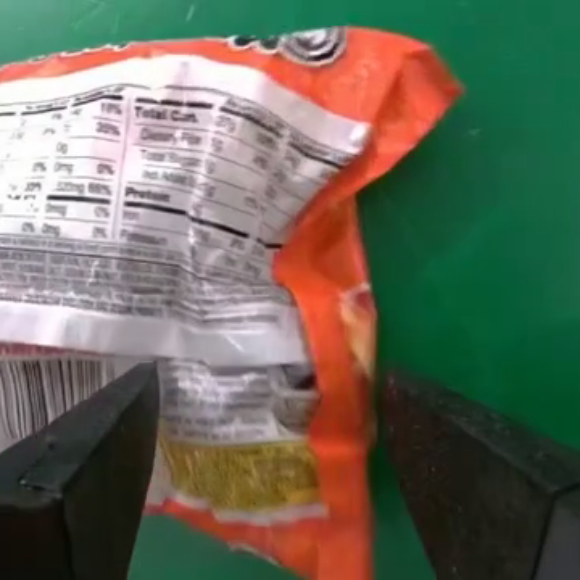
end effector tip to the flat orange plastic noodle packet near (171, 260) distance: 33 millimeters
